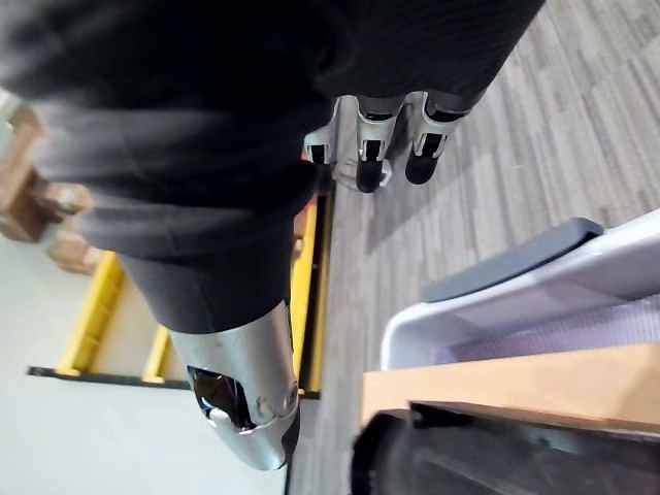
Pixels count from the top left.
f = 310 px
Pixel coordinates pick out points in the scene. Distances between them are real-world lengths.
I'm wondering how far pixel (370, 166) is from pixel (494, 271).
13.5 centimetres

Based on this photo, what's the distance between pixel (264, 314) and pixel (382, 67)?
6.6 centimetres

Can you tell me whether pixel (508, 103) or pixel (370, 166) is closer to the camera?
pixel (370, 166)

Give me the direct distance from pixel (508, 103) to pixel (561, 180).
36.3 centimetres

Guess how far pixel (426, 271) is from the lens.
118.3 centimetres

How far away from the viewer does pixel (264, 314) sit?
6.1 centimetres

